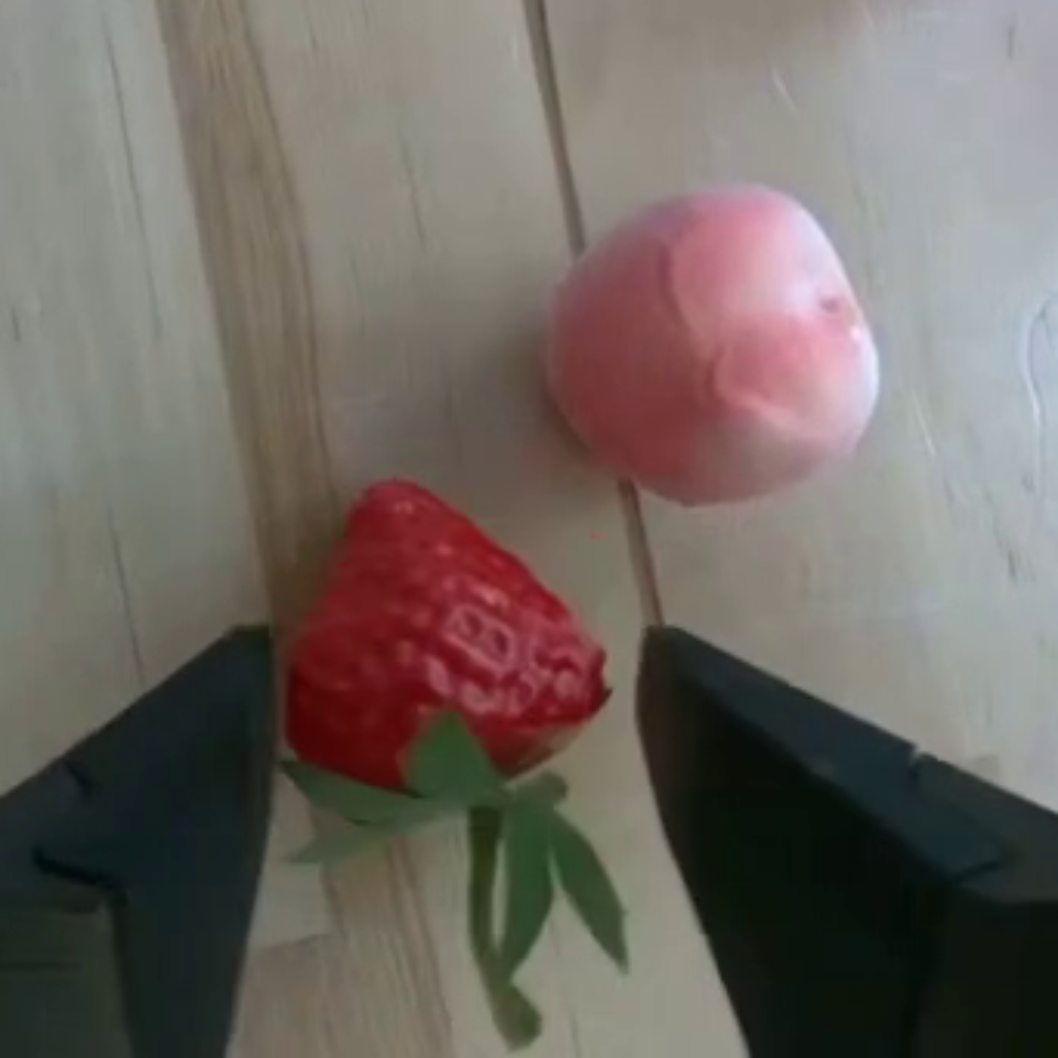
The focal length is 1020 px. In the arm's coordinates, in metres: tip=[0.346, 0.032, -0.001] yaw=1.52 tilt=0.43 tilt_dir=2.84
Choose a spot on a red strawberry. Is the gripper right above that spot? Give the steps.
Red strawberry: at (437, 635)
Where the gripper would land: (485, 675)
Gap right in the image ≈ -0.007 m
Gap up in the image ≈ 0.006 m
Image right, in the arm's axes = (cos(yaw), sin(yaw)) = (cos(1.52), sin(1.52)) = (0.051, 0.999)
Image up, in the arm's axes = (-sin(yaw), cos(yaw)) = (-0.999, 0.051)
Move = gap right × image right + gap up × image up = -0.007 × (0.051, 0.999) + 0.006 × (-0.999, 0.051) = (-0.006, -0.007) m
Target = tip + move = (0.346, 0.032) + (-0.006, -0.007) = (0.340, 0.025) m
Distance to move = √((-0.006)² + (-0.007)²) = 0.009 m
Lined up (within 0.02 m)? 0.009 < 0.02, so yes
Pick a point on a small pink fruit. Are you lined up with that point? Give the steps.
Small pink fruit: at (713, 344)
Where the gripper would land: (485, 675)
Gap right in the image ≈ 0.017 m
Gap up in the image ≈ 0.033 m
Image right, in the arm's axes = (cos(yaw), sin(yaw)) = (cos(1.52), sin(1.52)) = (0.051, 0.999)
Image up, in the arm's axes = (-sin(yaw), cos(yaw)) = (-0.999, 0.051)
Move = gap right × image right + gap up × image up = 0.017 × (0.051, 0.999) + 0.033 × (-0.999, 0.051) = (-0.032, 0.019) m
Target = tip + move = (0.346, 0.032) + (-0.032, 0.019) = (0.314, 0.051) m
Distance to move = √((-0.032)² + 0.019²) = 0.037 m
Lined up (within 0.02 m)? 0.037 ≥ 0.02, so no
